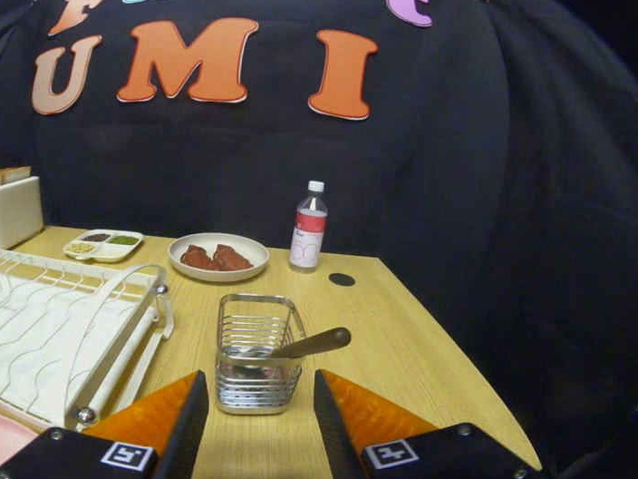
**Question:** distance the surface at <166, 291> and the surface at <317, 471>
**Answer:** About 26.3 cm apart.

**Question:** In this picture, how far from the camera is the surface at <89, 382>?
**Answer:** I'd say 12.8 cm.

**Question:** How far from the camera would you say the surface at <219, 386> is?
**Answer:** Estimated at 19.8 cm.

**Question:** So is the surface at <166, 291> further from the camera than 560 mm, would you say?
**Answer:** No.

